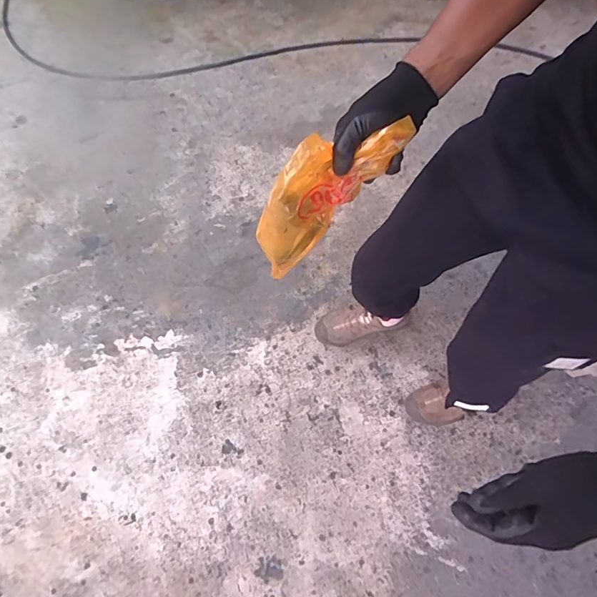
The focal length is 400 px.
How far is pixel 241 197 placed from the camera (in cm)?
145.3

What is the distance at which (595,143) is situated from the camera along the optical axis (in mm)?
453

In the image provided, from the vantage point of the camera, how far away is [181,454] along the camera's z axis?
1098 mm

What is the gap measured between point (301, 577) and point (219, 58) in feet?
6.356

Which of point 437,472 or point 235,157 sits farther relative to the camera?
point 235,157

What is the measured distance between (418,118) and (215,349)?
926 millimetres

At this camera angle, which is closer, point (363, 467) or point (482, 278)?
point (363, 467)

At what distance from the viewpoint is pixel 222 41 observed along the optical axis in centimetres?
180.1

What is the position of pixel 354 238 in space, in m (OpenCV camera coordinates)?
(0.190, -0.204, 1.366)

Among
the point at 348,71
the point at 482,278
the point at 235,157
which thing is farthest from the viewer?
the point at 348,71

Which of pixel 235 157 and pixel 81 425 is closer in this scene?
pixel 81 425

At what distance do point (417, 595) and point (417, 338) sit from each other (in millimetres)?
661

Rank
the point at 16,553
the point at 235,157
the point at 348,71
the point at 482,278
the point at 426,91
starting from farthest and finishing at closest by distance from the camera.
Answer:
the point at 348,71 → the point at 235,157 → the point at 482,278 → the point at 16,553 → the point at 426,91

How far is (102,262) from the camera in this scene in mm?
1357

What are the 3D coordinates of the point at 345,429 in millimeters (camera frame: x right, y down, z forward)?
(133, 370, 1125)

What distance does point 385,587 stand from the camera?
3.173ft

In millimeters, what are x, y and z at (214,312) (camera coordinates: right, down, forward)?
(-272, 44, 1286)

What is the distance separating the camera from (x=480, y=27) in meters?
0.432

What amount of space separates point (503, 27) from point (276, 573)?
114.8cm

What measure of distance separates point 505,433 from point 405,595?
1.622 ft

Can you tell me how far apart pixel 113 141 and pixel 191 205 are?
467 millimetres

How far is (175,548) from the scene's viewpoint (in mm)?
1001

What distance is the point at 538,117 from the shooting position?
0.492 metres
